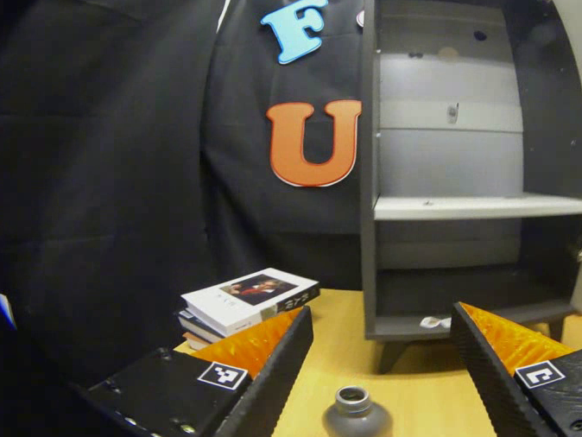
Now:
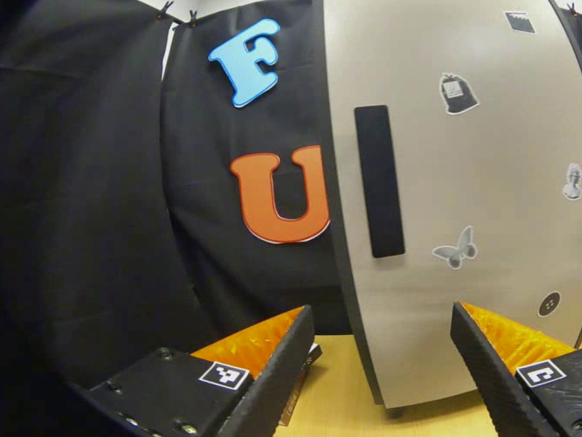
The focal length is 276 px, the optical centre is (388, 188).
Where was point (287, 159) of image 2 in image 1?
[321, 109]
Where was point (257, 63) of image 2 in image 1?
[305, 29]
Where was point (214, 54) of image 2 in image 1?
[266, 19]
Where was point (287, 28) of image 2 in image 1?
[334, 3]
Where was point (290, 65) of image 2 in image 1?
[334, 33]
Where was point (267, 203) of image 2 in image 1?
[295, 147]
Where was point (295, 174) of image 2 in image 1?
[326, 123]
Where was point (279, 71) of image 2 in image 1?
[323, 37]
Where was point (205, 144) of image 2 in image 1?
[246, 92]
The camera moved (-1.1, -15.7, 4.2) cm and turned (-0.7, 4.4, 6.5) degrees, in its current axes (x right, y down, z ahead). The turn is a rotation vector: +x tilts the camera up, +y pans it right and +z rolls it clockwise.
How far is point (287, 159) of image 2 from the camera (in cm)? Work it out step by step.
Match in image 1: (321, 109)
Lens distortion: too large to triangulate
Estimated depth ≈ 72.0 cm
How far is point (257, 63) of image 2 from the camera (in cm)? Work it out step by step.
Match in image 1: (305, 29)
Lens distortion: too large to triangulate
Estimated depth ≈ 70.7 cm
